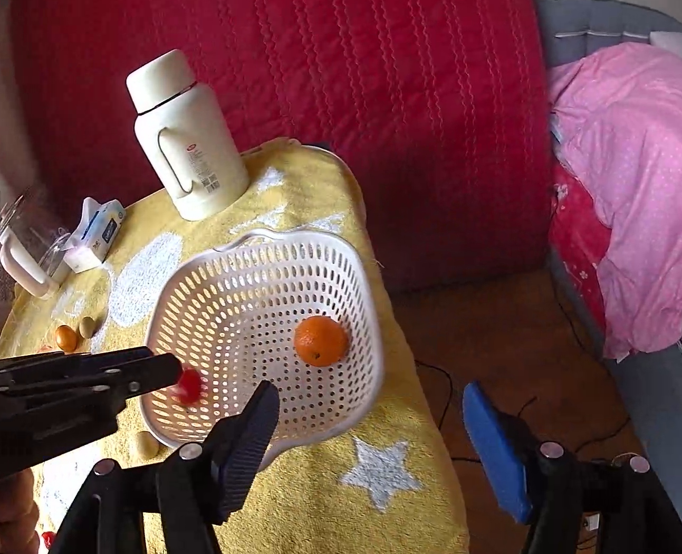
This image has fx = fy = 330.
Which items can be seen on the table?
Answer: Thermos, tissue pack, clear jug, basket, small fruits, yellow cloth
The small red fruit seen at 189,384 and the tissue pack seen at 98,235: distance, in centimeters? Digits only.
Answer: 43.2
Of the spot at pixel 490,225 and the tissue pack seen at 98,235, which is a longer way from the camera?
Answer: spot at pixel 490,225
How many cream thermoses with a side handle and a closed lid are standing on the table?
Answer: One
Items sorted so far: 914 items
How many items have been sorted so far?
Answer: 914 items
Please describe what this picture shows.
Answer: A gripper holds a small red object at a white perforated basket containing an orange fruit, on a table covered with a yellow, star-patterned cloth beside a cream thermos and a tissue pack.
